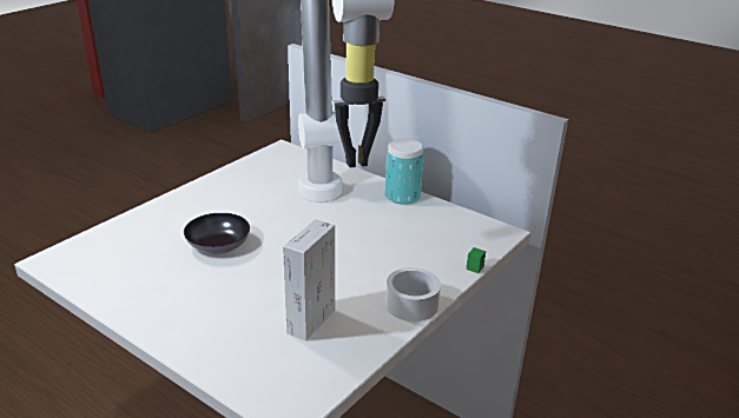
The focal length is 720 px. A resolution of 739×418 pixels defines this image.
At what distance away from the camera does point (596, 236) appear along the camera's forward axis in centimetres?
276.9

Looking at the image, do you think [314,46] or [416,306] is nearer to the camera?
[416,306]

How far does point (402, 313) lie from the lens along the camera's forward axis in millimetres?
1235

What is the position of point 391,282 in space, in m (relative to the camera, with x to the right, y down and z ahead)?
(0.039, 0.128, 1.256)

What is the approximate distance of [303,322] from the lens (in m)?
1.17

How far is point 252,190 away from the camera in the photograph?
163.0 centimetres

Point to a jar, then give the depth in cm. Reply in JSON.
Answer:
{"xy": [404, 171], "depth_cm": 154.4}

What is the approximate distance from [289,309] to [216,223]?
37.5cm

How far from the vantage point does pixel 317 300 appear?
118.5 centimetres

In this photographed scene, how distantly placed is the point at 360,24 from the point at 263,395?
588mm

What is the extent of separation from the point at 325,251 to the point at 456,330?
754 mm

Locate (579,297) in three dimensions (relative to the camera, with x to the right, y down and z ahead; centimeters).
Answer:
(70.7, 29.9, 242.5)

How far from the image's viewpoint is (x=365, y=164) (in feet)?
4.10

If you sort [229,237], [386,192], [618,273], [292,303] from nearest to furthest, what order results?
[292,303], [229,237], [386,192], [618,273]

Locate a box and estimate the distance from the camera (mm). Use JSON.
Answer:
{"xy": [309, 278], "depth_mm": 1136}

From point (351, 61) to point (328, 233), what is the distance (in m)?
0.28

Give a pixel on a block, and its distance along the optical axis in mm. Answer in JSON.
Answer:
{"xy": [475, 260], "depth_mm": 1358}

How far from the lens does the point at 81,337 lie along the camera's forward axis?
2174 mm

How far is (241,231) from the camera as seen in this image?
1449 millimetres

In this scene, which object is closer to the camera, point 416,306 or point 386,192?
point 416,306
